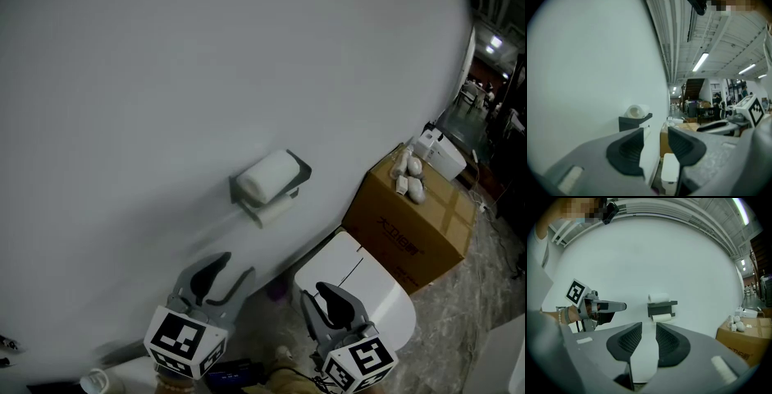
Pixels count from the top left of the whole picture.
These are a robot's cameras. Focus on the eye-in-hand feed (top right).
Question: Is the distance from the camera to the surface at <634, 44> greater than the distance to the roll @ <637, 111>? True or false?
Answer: true

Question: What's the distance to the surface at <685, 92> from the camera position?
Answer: 406.4 centimeters, roughly.

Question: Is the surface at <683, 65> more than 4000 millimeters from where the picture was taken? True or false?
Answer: false

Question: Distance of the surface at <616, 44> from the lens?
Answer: Its depth is about 20.6 centimeters.

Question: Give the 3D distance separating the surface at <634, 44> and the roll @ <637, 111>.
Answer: Around 41.6 centimeters.

